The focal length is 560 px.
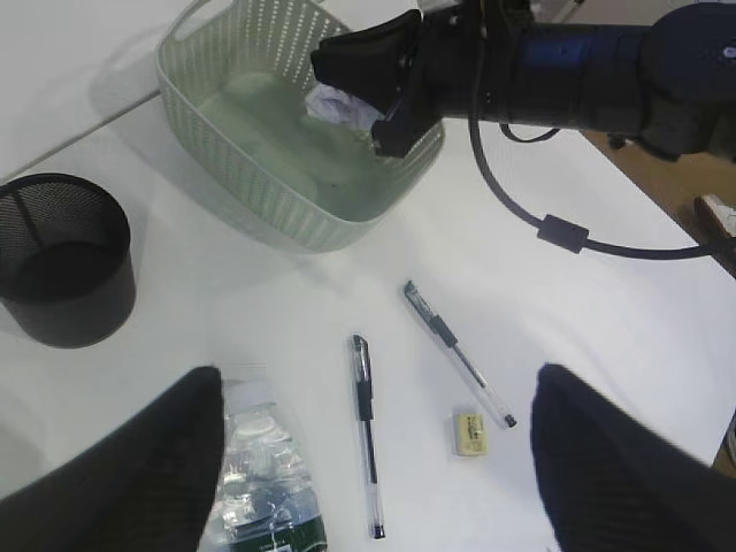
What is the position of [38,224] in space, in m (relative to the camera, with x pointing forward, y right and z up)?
(0.375, -0.217, 0.021)

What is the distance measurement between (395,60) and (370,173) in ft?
0.660

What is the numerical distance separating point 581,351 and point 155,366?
1.236 ft

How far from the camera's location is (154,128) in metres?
0.477

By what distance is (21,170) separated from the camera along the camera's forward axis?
0.432 meters

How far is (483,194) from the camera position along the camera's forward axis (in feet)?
1.872

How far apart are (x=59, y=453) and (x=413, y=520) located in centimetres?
25.2

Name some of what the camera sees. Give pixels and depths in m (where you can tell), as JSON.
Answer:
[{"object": "eraser", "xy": [467, 432], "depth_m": 0.458}, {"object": "water bottle", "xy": [263, 483]}]

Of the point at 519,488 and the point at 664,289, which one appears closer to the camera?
the point at 519,488

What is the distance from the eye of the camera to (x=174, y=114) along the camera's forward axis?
421mm

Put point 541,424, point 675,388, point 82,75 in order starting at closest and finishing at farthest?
point 541,424 → point 82,75 → point 675,388

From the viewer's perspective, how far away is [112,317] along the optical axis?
37.9cm

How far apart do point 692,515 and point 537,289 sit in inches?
19.54

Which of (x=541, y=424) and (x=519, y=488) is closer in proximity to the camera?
(x=541, y=424)

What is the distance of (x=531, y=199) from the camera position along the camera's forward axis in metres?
0.589

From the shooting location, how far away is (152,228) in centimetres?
44.6

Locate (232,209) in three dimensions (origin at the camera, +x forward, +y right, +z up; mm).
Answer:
(474, -114, 40)

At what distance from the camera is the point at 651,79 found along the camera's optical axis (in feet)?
0.894
